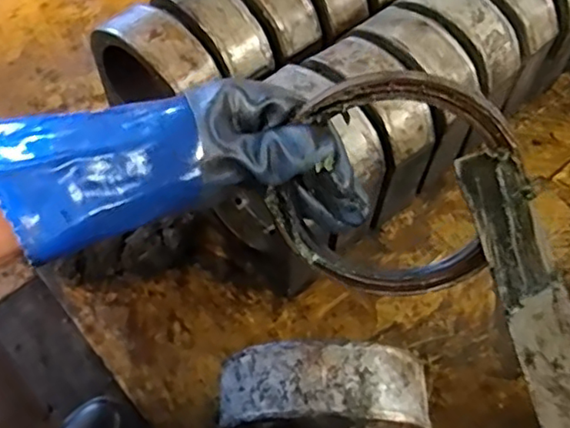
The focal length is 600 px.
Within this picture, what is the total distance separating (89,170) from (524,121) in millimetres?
976

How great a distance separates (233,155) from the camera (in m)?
0.343

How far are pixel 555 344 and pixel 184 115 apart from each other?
23.8 centimetres

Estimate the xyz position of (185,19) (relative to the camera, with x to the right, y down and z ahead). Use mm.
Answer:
(-152, -294, 907)

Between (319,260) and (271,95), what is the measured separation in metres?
0.123

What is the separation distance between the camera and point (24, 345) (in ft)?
2.848

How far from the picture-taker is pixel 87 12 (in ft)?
4.205

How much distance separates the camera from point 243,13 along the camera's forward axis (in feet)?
2.957

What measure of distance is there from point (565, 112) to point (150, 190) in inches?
39.86

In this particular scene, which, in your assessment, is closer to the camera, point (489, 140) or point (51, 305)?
point (489, 140)

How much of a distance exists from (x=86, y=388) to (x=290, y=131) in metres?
0.619

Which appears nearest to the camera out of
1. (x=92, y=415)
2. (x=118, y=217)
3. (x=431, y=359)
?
(x=118, y=217)

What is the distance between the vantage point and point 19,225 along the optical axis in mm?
314

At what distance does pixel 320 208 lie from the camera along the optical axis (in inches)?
15.98

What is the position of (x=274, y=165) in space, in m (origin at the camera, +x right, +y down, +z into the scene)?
(-0.007, -0.029, 0.358)

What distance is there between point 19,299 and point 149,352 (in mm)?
230

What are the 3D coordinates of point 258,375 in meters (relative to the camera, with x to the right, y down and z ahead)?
(-0.028, 0.165, 0.608)

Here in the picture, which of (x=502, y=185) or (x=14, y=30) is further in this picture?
(x=14, y=30)

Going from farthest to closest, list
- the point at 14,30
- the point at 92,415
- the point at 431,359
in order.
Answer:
the point at 14,30 → the point at 431,359 → the point at 92,415

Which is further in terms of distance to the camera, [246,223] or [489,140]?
[246,223]

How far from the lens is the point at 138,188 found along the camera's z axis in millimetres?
338

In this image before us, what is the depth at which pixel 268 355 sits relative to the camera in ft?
2.012

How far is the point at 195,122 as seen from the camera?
34.8 centimetres
